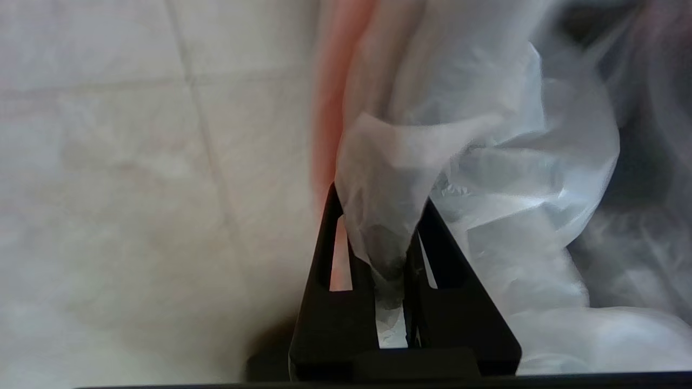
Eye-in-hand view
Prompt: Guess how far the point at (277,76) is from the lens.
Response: 12.7in, roughly.

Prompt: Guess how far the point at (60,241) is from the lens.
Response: 15.4in, roughly.

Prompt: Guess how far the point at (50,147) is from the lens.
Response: 12.6in, roughly.

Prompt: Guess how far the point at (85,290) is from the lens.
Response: 17.6in, roughly.

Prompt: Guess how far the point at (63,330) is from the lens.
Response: 19.2in, roughly.

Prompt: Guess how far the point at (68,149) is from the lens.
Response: 12.8in, roughly.

